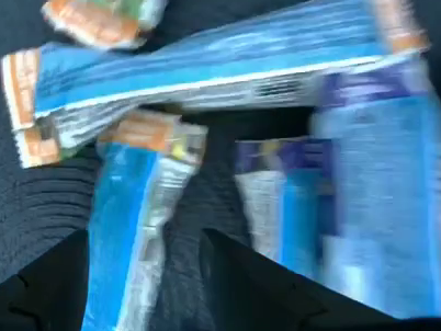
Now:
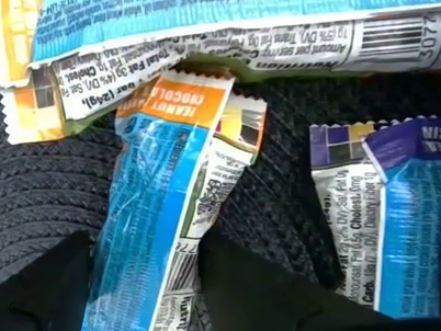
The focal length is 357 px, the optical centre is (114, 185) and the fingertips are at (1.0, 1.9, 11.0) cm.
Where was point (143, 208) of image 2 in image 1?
[115, 207]
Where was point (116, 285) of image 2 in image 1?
[101, 259]
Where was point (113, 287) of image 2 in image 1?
[99, 261]
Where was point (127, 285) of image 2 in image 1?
[108, 259]
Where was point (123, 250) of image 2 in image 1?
[105, 235]
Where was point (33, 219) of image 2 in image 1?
[42, 215]
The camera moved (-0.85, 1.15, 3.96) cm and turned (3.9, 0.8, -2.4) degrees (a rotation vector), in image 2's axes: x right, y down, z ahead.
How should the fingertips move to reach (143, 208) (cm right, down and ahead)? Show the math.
Same point in image 1: (115, 207)
Lens distortion: small
With the camera's turn undone = (115, 207) rotated by (-3.9, -0.8, 2.4) degrees = (109, 231)
Shift in x = 109 - 143 = -34 px
Pixels from centre = 109 - 114 = -5 px
Depth = (focal length * move right - pixels from centre * move ahead) / shift = (357 * (-0.85) - (-5) * 3.96) / (-34) = (-303.45 - (-19.8)) / (-34) = -283.65 / (-34) = 8.3 cm
Right of the camera = (x - centre x) * depth / focal length = (143 - 114) * 8.3 / 357 = 0.7 cm
Down from the camera = (y - centre y) * depth / focal length = (208 - 185) * 8.3 / 357 = 0.5 cm
From the fingertips = (right, down, depth) - fingertips = (0.7, 0.5, 8.3) - (1.0, 1.9, 11.0) = (-0.3, -1.4, -2.7) cm
Is that point where the fingertips would close? no
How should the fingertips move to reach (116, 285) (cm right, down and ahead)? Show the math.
Same point in image 1: (101, 259)
Lens distortion: small
With the camera's turn undone = (101, 259) rotated by (-3.9, -0.8, 2.4) degrees = (92, 284)
Shift in x = 92 - 116 = -24 px
Pixels from centre = 92 - 114 = -22 px
Depth = (focal length * move right - pixels from centre * move ahead) / shift = (357 * (-0.85) - (-22) * 3.96) / (-24) = (-303.45 - (-87.12)) / (-24) = -216.33 / (-24) = 9.0 cm
Right of the camera = (x - centre x) * depth / focal length = (116 - 114) * 9.0 / 357 = 0.1 cm
Down from the camera = (y - centre y) * depth / focal length = (285 - 185) * 9.0 / 357 = 2.5 cm
From the fingertips = (right, down, depth) - fingertips = (0.1, 2.5, 9.0) - (1.0, 1.9, 11.0) = (-0.9, 0.6, -2.0) cm
Is that point where the fingertips would close? yes
